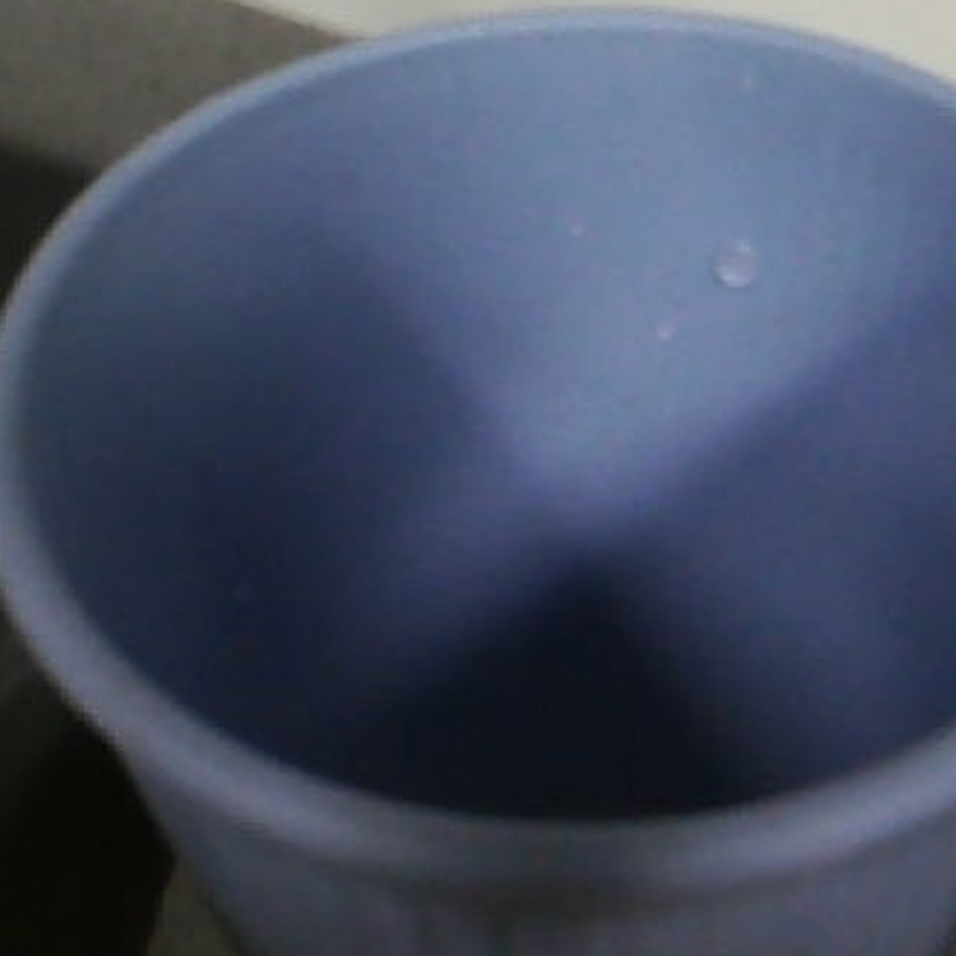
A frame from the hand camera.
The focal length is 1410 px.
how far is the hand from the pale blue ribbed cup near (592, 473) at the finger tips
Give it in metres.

Approximately 0.026 m

